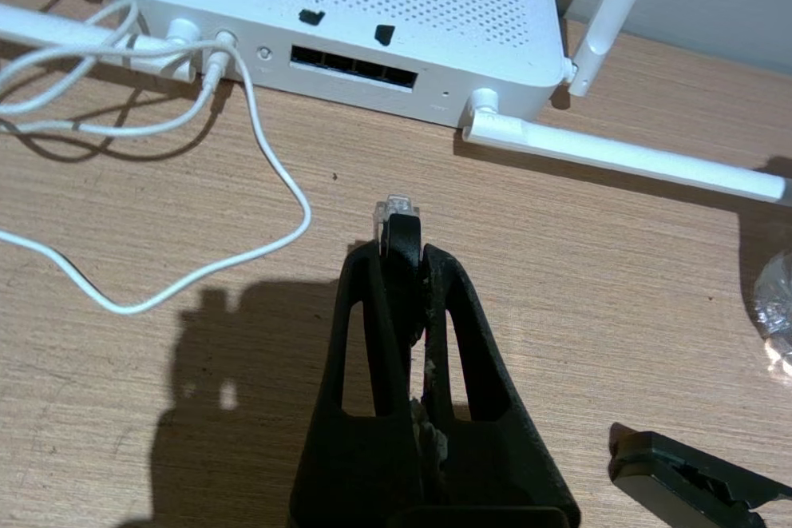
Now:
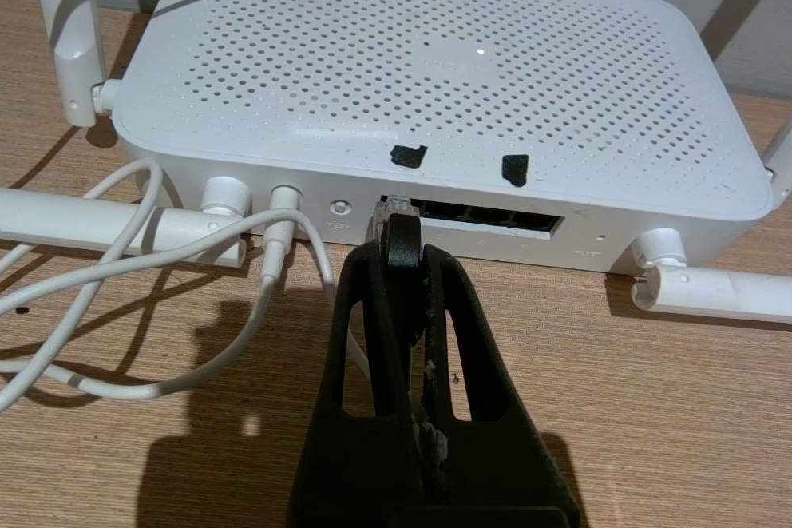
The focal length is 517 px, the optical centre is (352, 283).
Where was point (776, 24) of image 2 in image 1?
out of view
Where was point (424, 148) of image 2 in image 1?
[323, 13]
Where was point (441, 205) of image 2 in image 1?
[334, 58]
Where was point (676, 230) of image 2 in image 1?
[494, 91]
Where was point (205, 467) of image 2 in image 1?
[158, 206]
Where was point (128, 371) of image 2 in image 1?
[108, 147]
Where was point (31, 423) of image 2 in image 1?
[41, 169]
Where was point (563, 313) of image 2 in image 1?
[419, 149]
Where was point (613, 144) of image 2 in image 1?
[458, 27]
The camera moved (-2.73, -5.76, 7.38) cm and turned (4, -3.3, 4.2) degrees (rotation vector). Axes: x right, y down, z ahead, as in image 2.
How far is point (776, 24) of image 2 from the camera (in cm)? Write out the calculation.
Match in image 1: out of view, so can't triangulate
Estimated depth ≈ 21.9 cm
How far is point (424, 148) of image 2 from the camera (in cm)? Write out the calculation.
Match in image 1: (323, 13)
Lens distortion: small
With the camera's turn undone = (323, 13) rotated by (-4, 3.3, -4.2) degrees = (336, 60)
Shift in x = 336 − 424 = -88 px
Pixels from centre = 336 − 352 = -16 px
Depth = (focal length × move right − pixels from centre × move ahead) / shift = (517 × (-2.73) − (-16) × 7.38) / (-88) = (-1411.41 − (-118.08)) / (-88) = -1293.33 / (-88) = 14.7 cm
